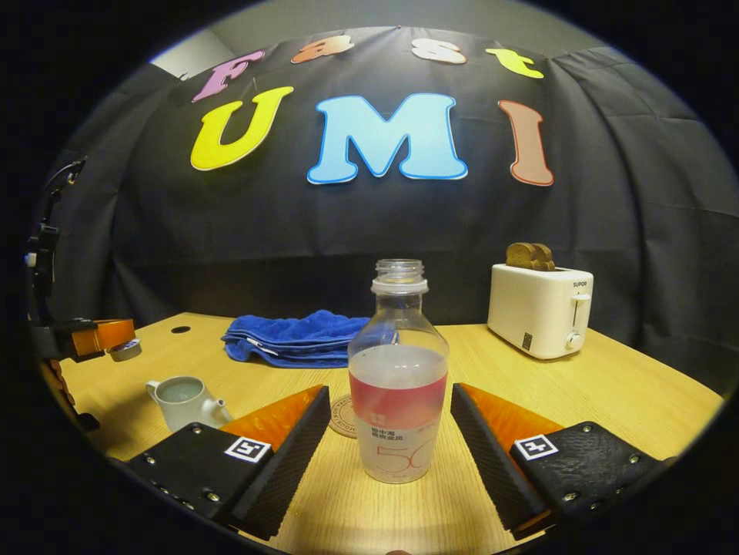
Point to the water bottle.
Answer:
[397,377]

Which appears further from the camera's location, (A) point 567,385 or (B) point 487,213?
(B) point 487,213

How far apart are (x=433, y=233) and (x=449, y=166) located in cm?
18.5

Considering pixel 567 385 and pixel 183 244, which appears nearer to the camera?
pixel 567 385

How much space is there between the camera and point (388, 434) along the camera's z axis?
0.389 ft

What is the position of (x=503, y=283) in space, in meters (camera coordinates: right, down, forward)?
(0.252, 0.011, 0.420)

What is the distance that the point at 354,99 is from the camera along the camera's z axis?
19.40 inches

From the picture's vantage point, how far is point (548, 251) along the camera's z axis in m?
0.357

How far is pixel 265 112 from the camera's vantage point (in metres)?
0.527

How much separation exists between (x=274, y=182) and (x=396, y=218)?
32.0cm

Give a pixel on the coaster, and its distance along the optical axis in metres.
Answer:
(343,417), 0.216 metres

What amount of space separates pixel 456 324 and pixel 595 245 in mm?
467

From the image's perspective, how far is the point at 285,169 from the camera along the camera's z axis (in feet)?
1.758

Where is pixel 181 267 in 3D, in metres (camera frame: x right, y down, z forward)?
(-0.608, -0.040, 0.629)

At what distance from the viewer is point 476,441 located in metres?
0.086

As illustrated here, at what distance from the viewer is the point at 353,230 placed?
532 millimetres

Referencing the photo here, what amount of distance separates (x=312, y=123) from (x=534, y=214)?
23.98 inches

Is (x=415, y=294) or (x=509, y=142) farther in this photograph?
(x=509, y=142)

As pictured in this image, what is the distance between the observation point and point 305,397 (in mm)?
127
